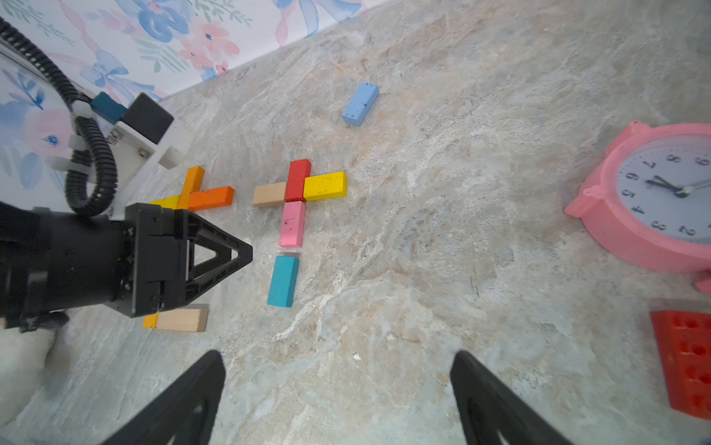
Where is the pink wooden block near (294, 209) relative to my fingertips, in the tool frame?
6.7 cm left, then 5.4 cm down, then 26.1 cm forward
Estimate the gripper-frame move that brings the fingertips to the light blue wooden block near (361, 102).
2.9 cm right, then 7.1 cm up, then 34.4 cm forward
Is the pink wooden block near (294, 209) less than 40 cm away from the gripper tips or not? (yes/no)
yes
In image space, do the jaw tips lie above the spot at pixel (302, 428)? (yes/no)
yes
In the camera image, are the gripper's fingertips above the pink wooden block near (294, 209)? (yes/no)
no
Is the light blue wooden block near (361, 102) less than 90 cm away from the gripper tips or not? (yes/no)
yes
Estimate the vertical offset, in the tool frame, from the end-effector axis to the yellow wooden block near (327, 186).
2.5 cm down
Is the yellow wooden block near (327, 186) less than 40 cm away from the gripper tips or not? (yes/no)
yes
